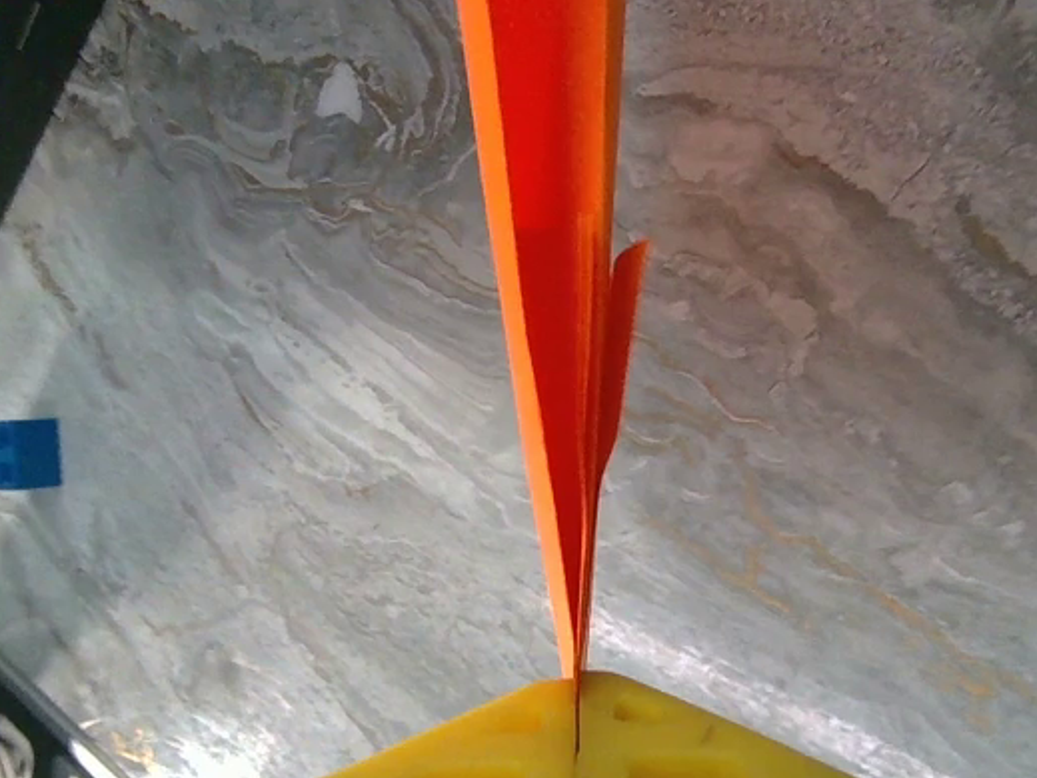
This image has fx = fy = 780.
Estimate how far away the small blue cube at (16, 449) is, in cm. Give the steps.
Actual size ≈ 3.0 cm
Edges: (14, 420), (19, 488)
Size in the image = √((19 - 14)² + (488 - 420)²) = 68 px
Depth = focal length · actual size / size in the image = 780 · 3.0 / 68 = 34.4 cm
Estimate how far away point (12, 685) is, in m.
0.401
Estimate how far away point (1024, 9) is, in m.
0.148
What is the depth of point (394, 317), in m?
0.240
